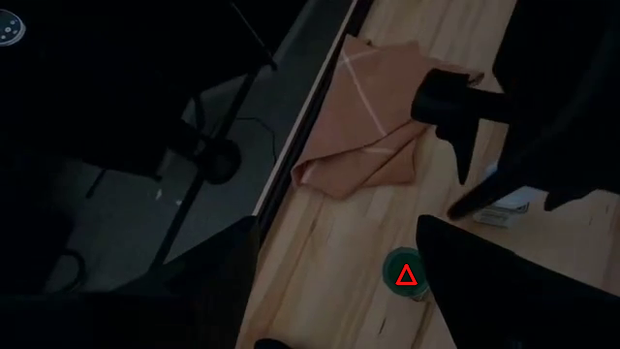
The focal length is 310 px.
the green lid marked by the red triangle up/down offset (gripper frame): 12.9 cm down
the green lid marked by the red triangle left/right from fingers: 7.7 cm right
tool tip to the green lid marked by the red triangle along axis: 14.6 cm
